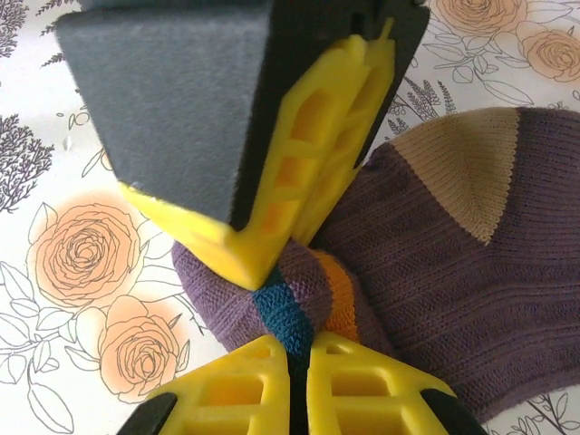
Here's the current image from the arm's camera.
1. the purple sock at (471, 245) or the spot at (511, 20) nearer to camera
purple sock at (471, 245)
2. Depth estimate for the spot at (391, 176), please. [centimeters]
10.7
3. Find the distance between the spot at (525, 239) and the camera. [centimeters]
10.5
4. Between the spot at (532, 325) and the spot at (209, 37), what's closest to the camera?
spot at (209, 37)
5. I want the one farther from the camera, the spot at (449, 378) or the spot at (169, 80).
spot at (449, 378)
